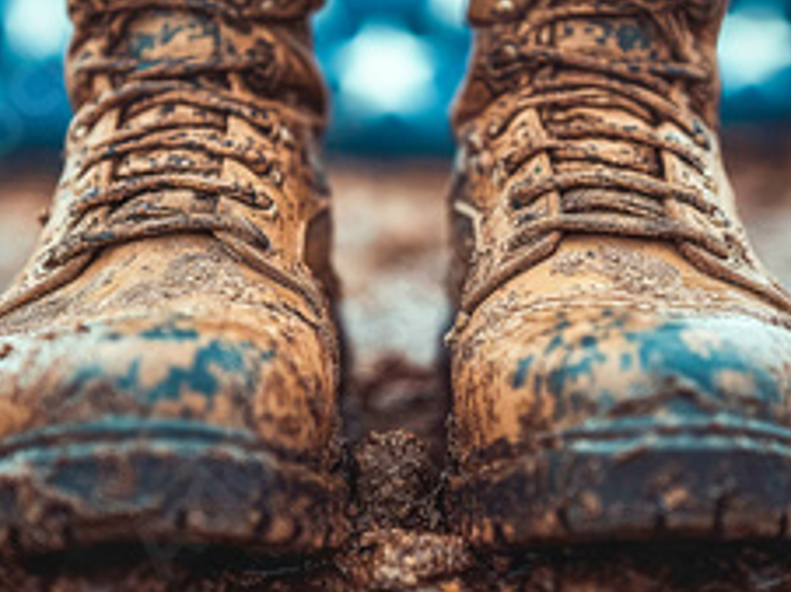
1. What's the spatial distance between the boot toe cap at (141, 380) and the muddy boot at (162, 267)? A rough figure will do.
7cm
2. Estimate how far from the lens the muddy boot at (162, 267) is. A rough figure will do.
54cm
